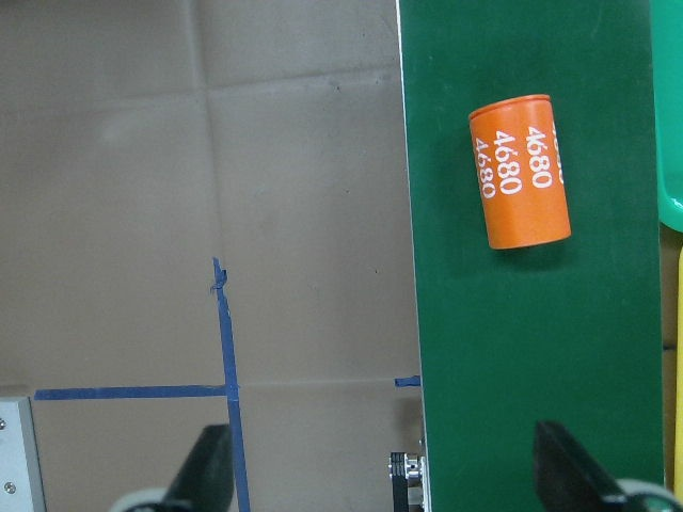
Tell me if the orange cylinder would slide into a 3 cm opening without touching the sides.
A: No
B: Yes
A
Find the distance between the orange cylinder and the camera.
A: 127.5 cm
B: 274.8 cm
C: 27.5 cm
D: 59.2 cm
C
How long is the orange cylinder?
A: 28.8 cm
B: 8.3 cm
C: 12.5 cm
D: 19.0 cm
B
